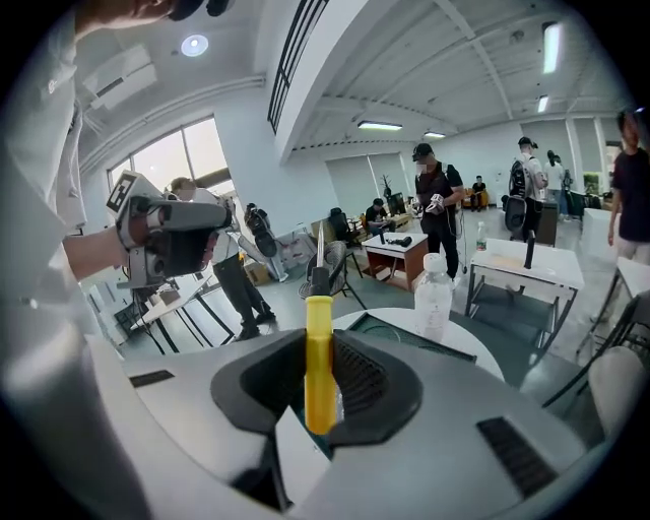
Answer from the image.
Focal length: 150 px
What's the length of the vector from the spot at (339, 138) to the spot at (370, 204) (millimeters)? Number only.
2112
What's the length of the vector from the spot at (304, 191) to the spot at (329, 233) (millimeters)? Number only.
1288
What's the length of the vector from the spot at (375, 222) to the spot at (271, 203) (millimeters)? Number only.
2500
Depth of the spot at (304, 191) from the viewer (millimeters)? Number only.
3721
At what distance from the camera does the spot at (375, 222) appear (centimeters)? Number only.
344.4
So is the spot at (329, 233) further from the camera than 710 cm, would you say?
No.
